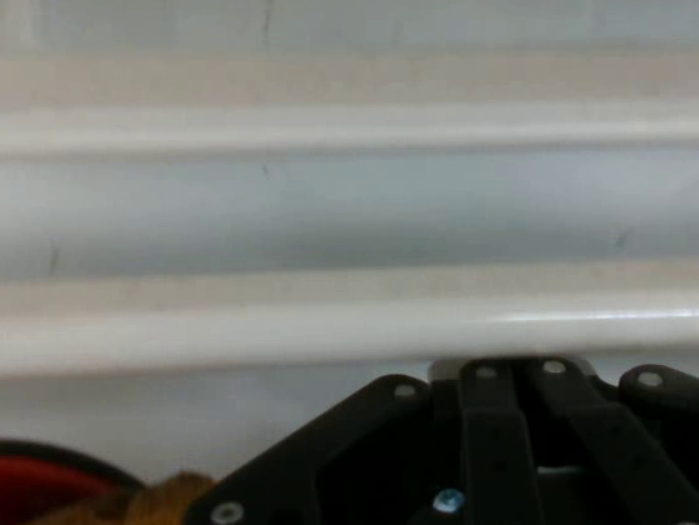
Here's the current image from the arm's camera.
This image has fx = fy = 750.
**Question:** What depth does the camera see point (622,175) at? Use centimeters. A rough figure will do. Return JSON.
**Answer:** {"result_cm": 32}

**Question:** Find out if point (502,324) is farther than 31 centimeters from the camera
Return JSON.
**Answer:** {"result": false}

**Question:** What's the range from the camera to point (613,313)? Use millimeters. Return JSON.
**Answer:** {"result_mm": 156}

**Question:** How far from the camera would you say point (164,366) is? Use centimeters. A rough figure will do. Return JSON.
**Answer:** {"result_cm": 16}

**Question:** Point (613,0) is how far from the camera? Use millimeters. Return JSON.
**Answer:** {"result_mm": 363}

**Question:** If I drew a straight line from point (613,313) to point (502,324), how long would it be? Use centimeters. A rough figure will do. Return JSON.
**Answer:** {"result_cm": 2}

